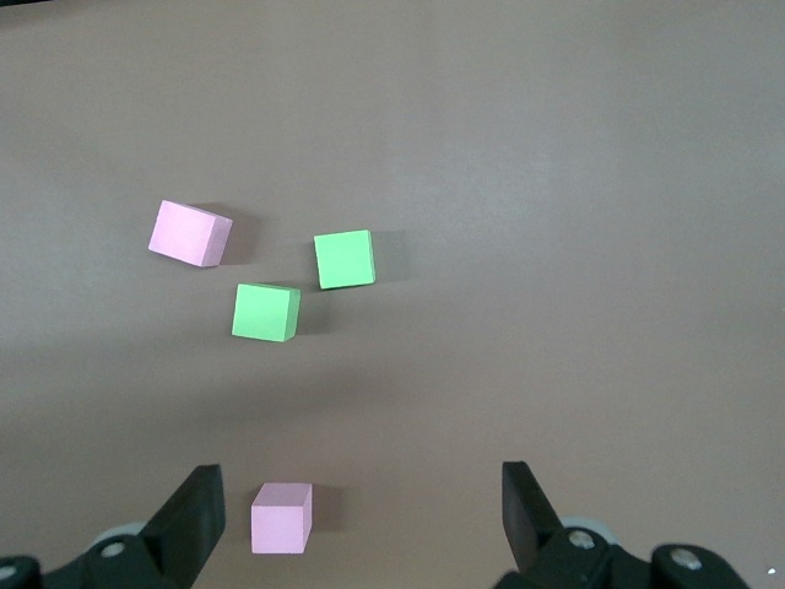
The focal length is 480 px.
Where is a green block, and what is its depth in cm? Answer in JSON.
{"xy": [345, 254], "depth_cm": 52.7}
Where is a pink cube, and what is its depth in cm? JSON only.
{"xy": [189, 233], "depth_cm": 52.8}
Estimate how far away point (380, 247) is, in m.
0.589
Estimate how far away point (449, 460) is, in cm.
61.4
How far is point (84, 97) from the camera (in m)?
0.575
